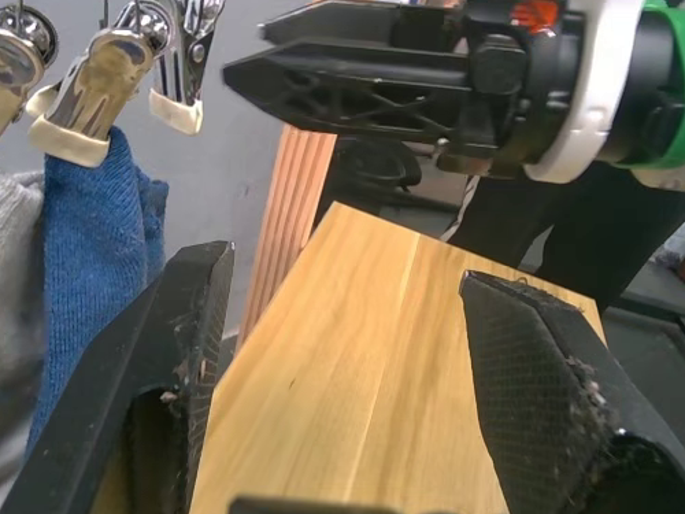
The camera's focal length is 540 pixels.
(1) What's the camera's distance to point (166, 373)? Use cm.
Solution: 6.3 cm
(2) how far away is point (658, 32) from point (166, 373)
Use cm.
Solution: 15.7 cm
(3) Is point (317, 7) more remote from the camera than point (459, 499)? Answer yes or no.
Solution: No
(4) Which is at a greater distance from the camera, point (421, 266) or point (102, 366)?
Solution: Point (421, 266)
